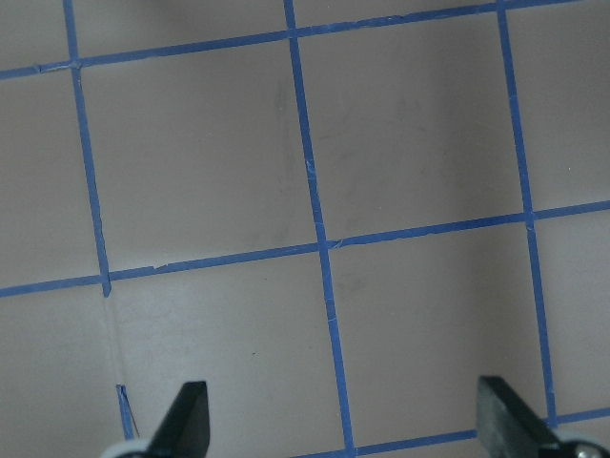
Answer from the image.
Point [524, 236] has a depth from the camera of 19.9 inches.
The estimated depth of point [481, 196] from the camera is 19.8 inches.
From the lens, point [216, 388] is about 19.8 inches away.
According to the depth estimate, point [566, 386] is 20.1 inches from the camera.
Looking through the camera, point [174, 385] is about 19.8 inches away.
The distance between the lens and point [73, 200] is 19.4 inches.
